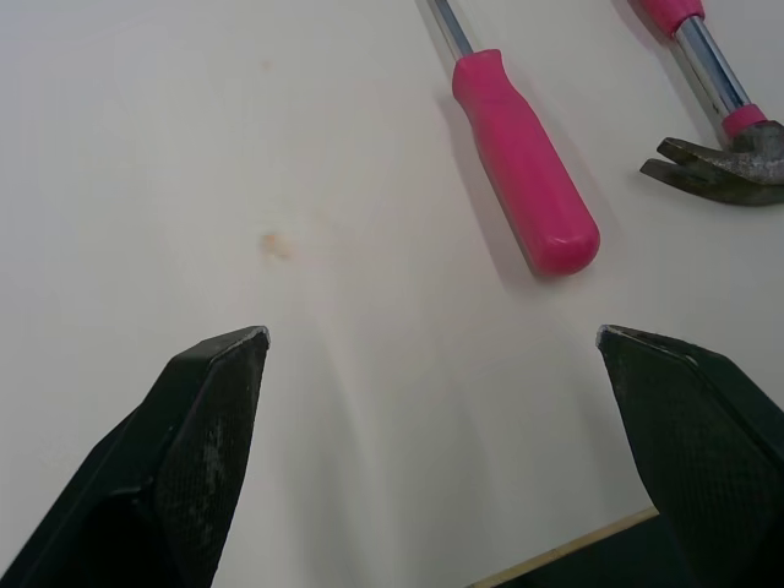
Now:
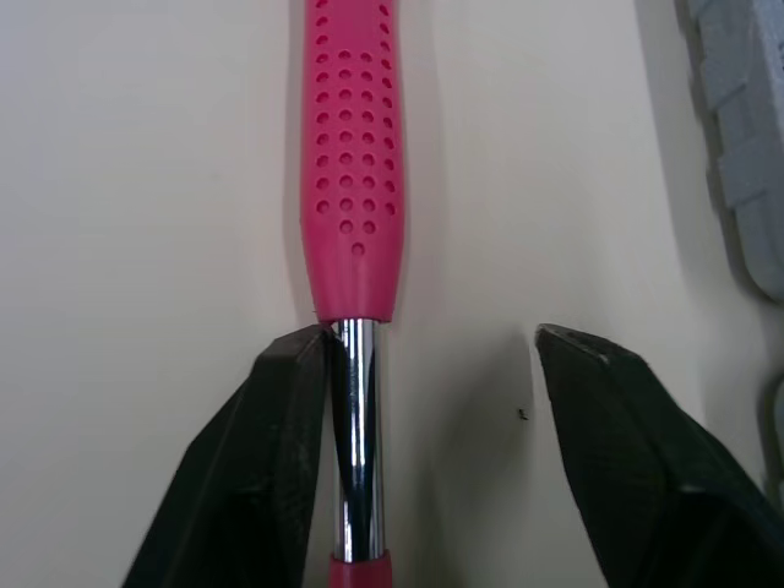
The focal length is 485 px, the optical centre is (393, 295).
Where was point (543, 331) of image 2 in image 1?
on the gripper
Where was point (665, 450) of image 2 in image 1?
on the gripper
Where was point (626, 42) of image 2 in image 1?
out of view
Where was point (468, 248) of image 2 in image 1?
out of view
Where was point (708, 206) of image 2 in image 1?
out of view
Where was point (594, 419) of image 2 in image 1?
on the gripper
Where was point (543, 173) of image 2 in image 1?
out of view
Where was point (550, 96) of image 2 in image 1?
out of view
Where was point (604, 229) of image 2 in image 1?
out of view
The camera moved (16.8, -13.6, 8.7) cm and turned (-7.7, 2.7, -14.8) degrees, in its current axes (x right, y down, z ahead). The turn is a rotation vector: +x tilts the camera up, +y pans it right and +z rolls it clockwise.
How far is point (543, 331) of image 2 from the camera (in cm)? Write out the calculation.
In image 1: it moves with the camera, so can't triangulate
Estimated depth ≈ 10.2 cm
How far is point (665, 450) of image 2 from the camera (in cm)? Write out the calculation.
In image 1: it moves with the camera, so can't triangulate
Estimated depth ≈ 6.0 cm
